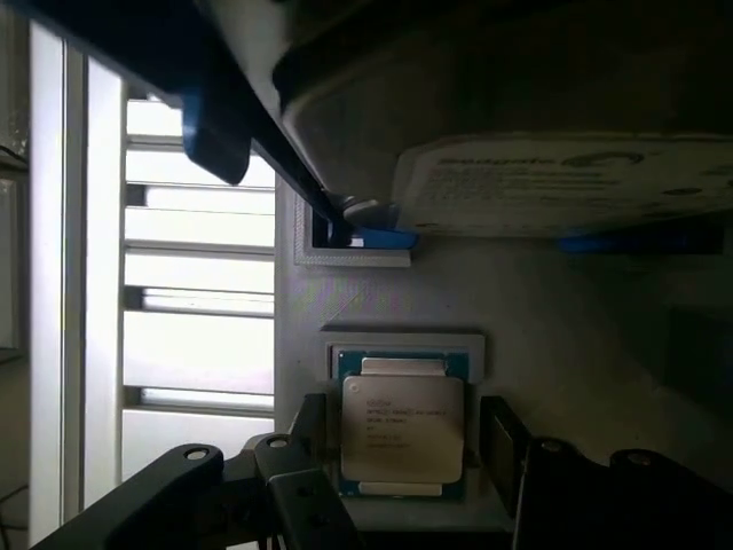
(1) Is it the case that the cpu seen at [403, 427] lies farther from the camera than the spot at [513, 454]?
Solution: Yes
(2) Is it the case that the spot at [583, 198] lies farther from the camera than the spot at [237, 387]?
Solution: No
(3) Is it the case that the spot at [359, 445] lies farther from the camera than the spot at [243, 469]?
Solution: Yes
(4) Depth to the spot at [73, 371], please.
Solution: Measured from the camera, the spot at [73, 371] is 18.0 centimeters away.
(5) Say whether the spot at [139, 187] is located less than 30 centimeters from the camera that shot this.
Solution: Yes
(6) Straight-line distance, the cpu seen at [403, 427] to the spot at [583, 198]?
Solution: distance from the cpu seen at [403, 427] to the spot at [583, 198] is roughly 10.3 centimeters
